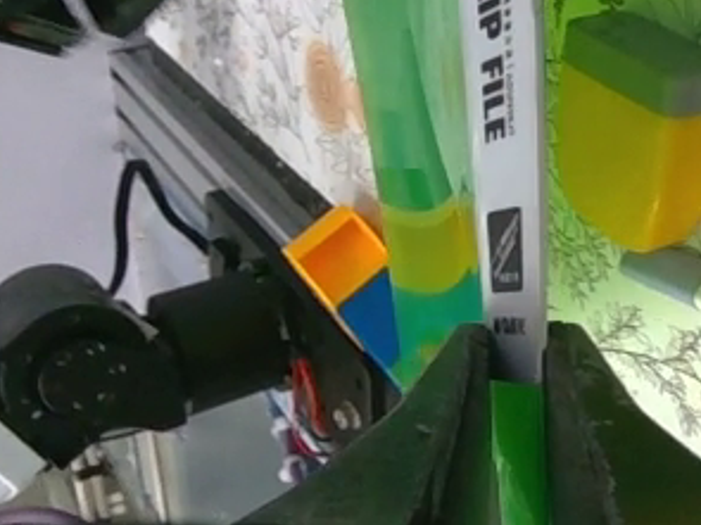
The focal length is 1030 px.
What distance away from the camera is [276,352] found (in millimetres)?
521

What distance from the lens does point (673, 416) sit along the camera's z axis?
28.5cm

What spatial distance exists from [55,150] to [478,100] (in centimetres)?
68.7

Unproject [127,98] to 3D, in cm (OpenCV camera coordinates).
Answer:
(-15.3, -11.6, 75.2)

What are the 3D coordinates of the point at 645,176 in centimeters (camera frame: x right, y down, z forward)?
(7.0, -2.0, 23.7)

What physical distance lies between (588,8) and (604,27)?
28 mm

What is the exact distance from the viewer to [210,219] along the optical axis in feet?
1.994

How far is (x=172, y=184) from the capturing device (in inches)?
27.56

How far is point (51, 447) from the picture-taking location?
477 millimetres

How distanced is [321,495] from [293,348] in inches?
17.20

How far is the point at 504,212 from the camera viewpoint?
0.141 meters

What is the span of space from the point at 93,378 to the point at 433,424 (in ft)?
1.284

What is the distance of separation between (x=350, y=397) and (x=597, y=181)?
0.255 m

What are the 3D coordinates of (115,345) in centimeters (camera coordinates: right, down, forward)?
(-10.0, 3.6, 47.5)

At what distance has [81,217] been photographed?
0.822m

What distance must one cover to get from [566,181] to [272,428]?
414 millimetres

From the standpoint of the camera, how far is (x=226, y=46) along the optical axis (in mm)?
542

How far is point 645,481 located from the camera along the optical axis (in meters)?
0.084
